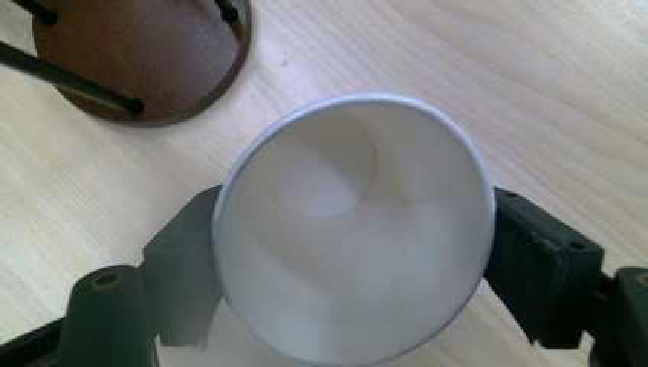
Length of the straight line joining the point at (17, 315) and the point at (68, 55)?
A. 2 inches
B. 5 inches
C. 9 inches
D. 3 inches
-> B
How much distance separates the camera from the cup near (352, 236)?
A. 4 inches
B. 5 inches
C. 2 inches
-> B
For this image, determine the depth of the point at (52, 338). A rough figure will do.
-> 2 inches
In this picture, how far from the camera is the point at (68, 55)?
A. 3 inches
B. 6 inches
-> B
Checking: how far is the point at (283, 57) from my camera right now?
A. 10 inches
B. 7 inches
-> B
